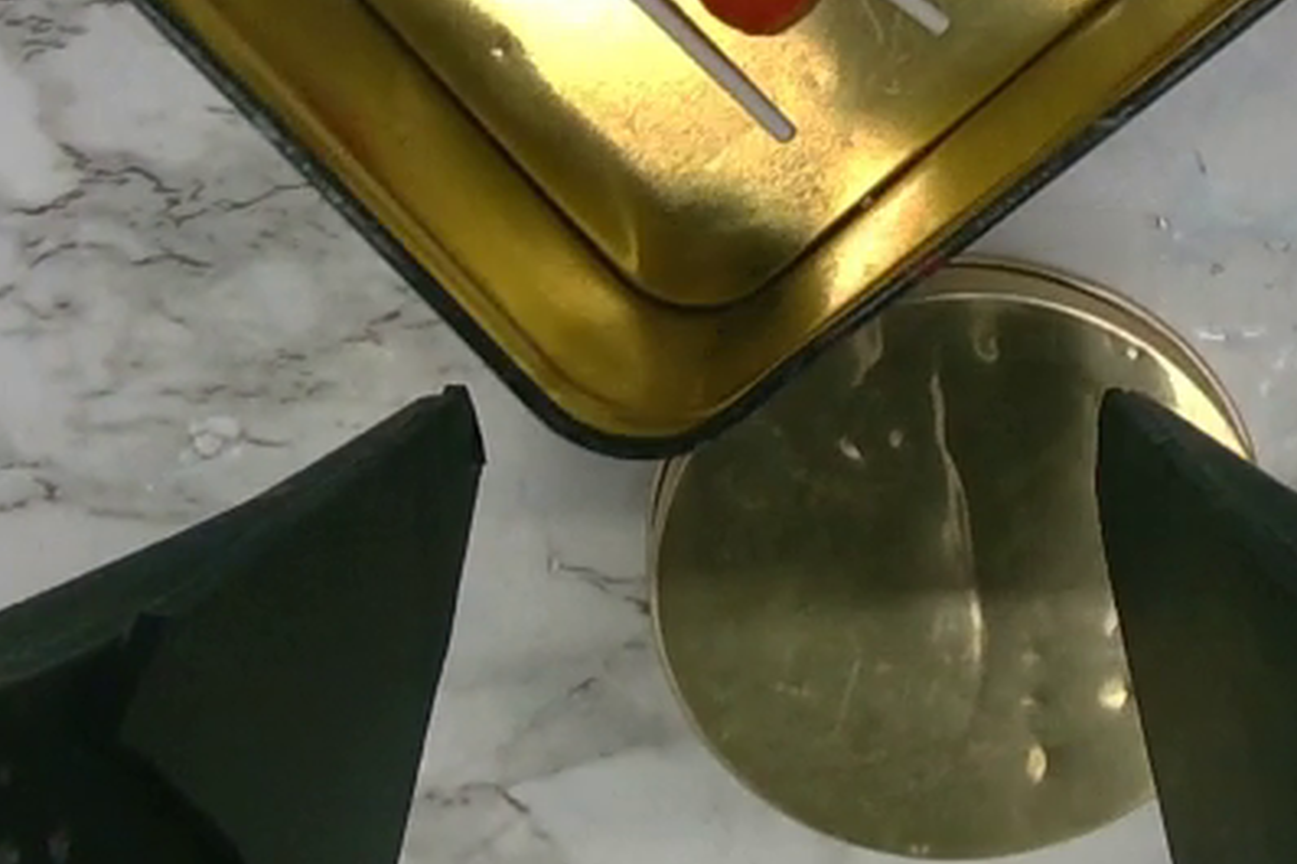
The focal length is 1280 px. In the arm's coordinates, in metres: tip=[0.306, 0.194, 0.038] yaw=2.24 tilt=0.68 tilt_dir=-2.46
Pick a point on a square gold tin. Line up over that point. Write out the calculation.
Square gold tin: pixel (597, 255)
Going straight down, the gripper lands at: (786, 400)
Offset right in the picture ≈ -0.024 m
Offset up in the picture ≈ 0.018 m
Picture right, in the arm's axes = (cos(yaw), sin(yaw)) = (cos(2.24), sin(2.24)) = (-0.620, 0.784)
Picture up, in the arm's axes = (-sin(yaw), cos(yaw)) = (-0.784, -0.620)
Move = offset right × picture right + offset up × picture up = -0.024 × (-0.620, 0.784) + 0.018 × (-0.784, -0.620) = (0.001, -0.030) m
Target = tip + move = (0.306, 0.194) + (0.001, -0.030) = (0.307, 0.164) m
Distance to move = √(0.001² + (-0.030)²) = 0.030 m
Already lined up (within 0.02 m)? 0.030 ≥ 0.02, so no
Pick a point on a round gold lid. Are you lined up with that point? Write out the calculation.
Round gold lid: pixel (936, 595)
Going straight down, the gripper lands at: (786, 400)
Offset right in the picture ≈ 0.019 m
Offset up in the picture ≈ -0.028 m
Picture right, in the arm's axes = (cos(yaw), sin(yaw)) = (cos(2.24), sin(2.24)) = (-0.620, 0.784)
Picture up, in the arm's axes = (-sin(yaw), cos(yaw)) = (-0.784, -0.620)
Move = offset right × picture right + offset up × picture up = 0.019 × (-0.620, 0.784) + (-0.028) × (-0.784, -0.620) = (0.010, 0.032) m
Target = tip + move = (0.306, 0.194) + (0.010, 0.032) = (0.316, 0.226) m
Distance to move = √(0.010² + 0.032²) = 0.034 m
Lined up (within 0.02 m)? 0.034 ≥ 0.02, so no
